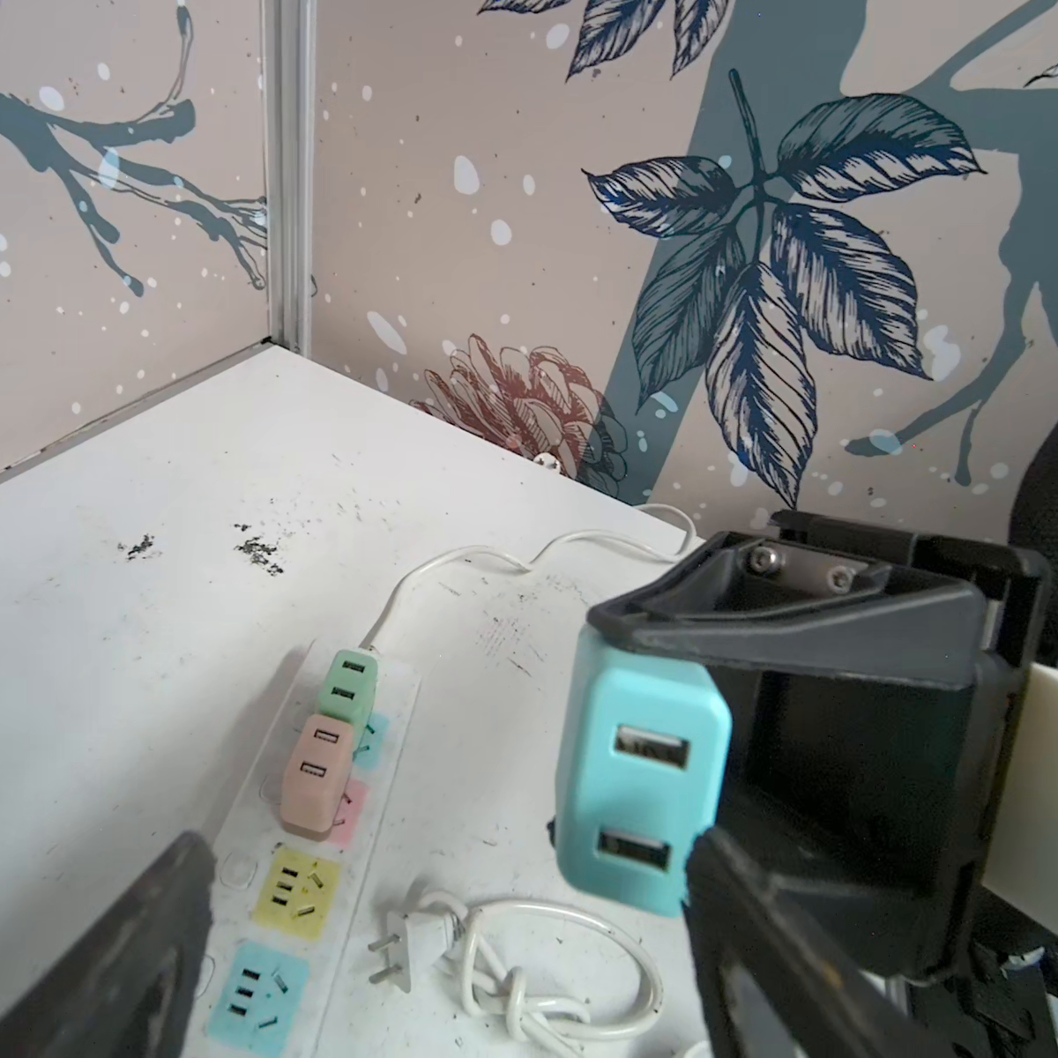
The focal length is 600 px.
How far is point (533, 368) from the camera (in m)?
0.670
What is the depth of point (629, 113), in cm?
49.9
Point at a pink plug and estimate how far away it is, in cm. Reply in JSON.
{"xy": [315, 778], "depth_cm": 29.0}
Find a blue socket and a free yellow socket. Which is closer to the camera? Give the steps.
Blue socket: pixel (255, 994), depth ≈ 26.4 cm
Free yellow socket: pixel (294, 884), depth ≈ 29.7 cm
Depths: 26.4 < 29.7
Closer to the camera: blue socket
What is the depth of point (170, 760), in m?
0.361
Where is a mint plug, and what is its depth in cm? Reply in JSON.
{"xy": [347, 681], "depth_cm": 33.3}
